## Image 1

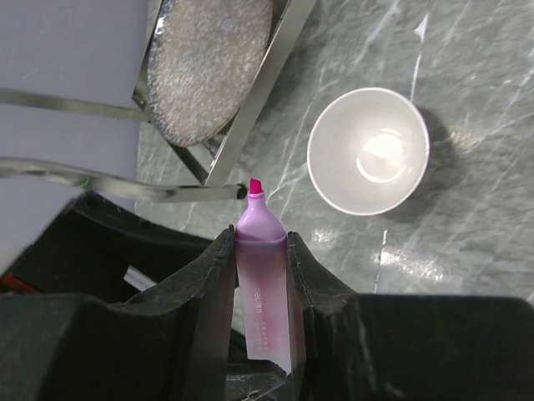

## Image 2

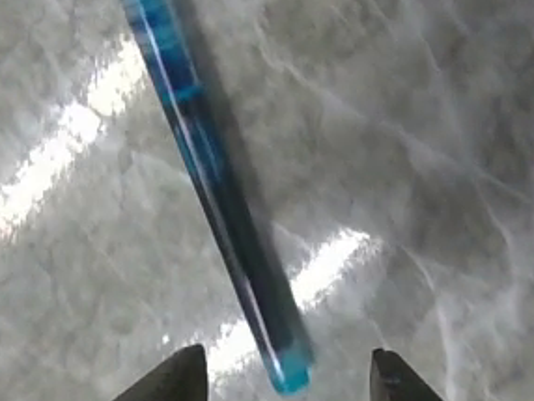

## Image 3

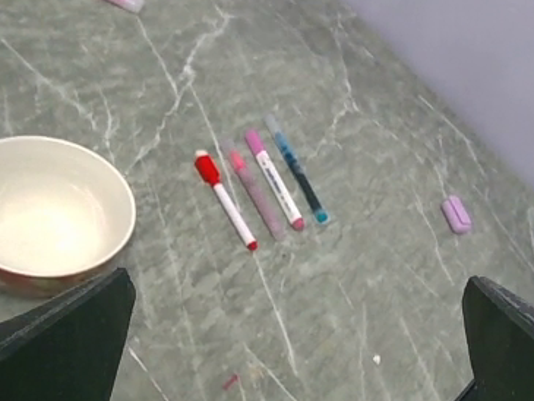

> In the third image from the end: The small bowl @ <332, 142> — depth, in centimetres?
34.2
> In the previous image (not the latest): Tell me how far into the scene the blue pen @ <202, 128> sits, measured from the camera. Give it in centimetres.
15.7
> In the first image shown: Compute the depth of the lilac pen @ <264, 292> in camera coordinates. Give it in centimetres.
15.1
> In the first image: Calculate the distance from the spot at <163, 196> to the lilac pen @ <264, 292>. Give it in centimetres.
25.8
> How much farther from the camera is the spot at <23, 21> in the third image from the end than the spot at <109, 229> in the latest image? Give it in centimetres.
7.3
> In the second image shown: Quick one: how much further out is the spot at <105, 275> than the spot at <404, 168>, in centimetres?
2.4
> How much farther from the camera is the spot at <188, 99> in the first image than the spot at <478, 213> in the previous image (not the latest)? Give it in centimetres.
31.6
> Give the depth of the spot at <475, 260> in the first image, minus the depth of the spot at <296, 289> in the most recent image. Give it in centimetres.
-20.1
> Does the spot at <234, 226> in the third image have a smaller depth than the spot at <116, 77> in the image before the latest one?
nope
